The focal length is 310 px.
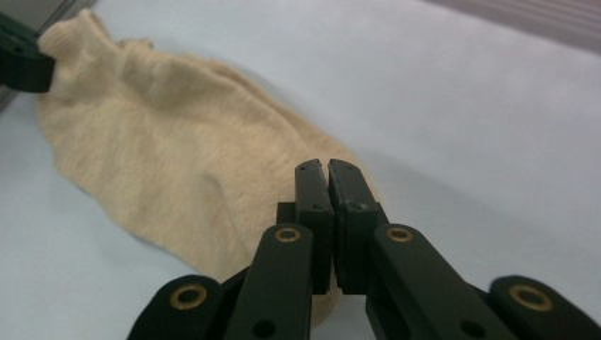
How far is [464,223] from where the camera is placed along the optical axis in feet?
0.39

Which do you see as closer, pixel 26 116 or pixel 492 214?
pixel 492 214

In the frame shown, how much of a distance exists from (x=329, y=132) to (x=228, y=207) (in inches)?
2.28

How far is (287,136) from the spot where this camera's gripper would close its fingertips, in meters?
0.03

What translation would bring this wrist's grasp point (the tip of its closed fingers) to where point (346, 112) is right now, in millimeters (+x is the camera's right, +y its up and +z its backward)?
(13, 35, -29)

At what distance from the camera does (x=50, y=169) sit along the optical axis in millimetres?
163

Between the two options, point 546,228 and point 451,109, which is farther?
point 451,109

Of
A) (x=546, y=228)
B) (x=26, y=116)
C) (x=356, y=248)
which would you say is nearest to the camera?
(x=356, y=248)

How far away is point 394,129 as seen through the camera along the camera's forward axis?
135mm

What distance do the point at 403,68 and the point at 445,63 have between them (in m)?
0.02

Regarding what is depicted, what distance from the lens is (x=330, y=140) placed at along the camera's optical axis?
0.13 meters

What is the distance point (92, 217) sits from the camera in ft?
0.49

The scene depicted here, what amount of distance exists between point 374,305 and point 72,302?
14.0 centimetres

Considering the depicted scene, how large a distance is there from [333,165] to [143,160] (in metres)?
0.09

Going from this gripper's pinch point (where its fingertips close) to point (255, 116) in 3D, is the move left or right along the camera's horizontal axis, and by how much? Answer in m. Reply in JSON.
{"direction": "left", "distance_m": 0.026}

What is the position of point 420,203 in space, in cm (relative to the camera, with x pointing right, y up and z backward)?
(4.9, -1.3, -12.4)

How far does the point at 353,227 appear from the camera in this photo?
7.6 cm

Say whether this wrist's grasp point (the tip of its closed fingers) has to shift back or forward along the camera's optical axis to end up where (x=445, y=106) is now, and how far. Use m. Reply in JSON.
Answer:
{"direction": "forward", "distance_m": 0.021}

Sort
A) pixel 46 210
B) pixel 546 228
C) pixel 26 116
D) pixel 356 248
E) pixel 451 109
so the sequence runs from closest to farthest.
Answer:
1. pixel 356 248
2. pixel 546 228
3. pixel 451 109
4. pixel 46 210
5. pixel 26 116

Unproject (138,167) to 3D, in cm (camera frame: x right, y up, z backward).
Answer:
(-6.9, 0.1, -13.2)

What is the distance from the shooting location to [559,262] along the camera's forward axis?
109mm

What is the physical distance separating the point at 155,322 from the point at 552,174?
14.1 cm

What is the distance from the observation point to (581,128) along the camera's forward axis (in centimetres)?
12.1

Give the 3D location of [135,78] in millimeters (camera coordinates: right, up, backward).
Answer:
(-73, 41, -136)

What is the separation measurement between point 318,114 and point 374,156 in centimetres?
3.3

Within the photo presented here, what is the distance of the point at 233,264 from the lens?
0.10 m

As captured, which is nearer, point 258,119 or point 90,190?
point 258,119
